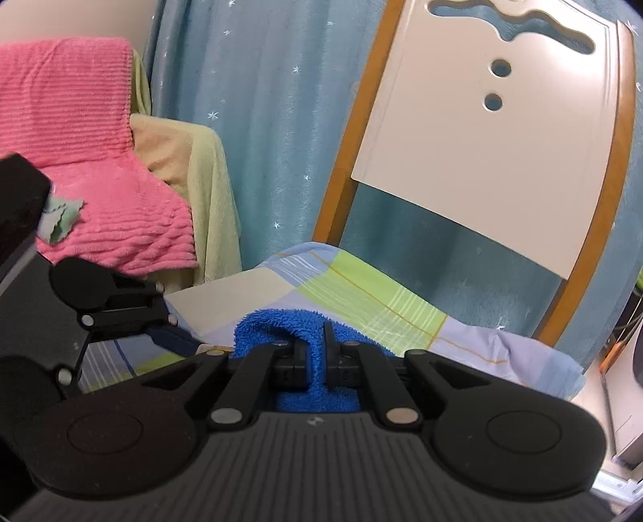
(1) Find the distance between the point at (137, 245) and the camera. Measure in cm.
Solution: 45.8 centimeters.
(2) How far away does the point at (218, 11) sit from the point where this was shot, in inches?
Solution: 24.4 inches.
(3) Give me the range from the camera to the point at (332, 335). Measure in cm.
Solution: 10.8 centimeters.
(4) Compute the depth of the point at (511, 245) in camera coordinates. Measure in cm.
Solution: 28.5 centimeters.
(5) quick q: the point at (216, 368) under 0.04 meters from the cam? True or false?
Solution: False.
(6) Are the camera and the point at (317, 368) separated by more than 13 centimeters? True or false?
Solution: False.
